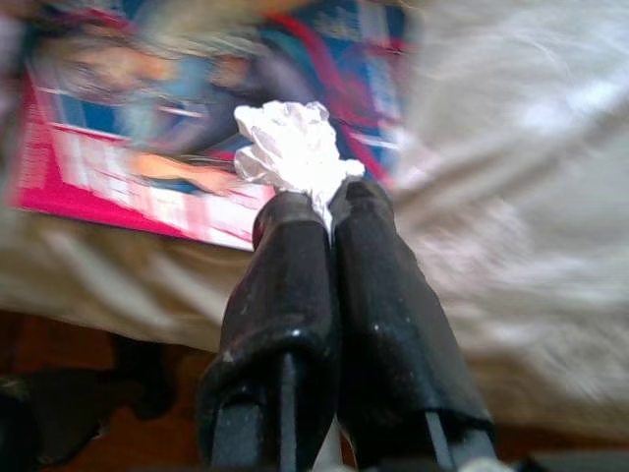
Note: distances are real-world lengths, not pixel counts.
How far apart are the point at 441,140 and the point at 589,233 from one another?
10.0cm

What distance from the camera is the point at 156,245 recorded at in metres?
0.232

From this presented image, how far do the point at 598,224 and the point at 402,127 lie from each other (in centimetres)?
12.6

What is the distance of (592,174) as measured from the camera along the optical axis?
8.73 inches

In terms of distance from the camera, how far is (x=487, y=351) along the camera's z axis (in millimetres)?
239

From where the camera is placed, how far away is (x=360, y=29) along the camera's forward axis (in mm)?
211

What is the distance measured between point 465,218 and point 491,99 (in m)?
0.068

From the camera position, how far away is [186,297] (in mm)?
238

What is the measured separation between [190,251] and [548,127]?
21.6 cm

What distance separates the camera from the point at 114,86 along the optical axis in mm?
215

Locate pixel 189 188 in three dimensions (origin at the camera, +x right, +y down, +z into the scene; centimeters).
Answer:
(-7.0, -2.5, 21.8)

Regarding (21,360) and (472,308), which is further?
(21,360)

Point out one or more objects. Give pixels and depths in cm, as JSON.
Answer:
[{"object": "colourful magazine", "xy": [118, 148], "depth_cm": 21.7}, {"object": "crumpled white tissue", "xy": [290, 148], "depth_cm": 9.6}]

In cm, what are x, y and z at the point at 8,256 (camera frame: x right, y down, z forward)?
(-18.4, 1.4, 23.4)

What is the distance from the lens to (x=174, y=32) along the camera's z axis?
0.212 m

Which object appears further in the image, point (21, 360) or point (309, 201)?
point (21, 360)

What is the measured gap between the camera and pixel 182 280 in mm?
235
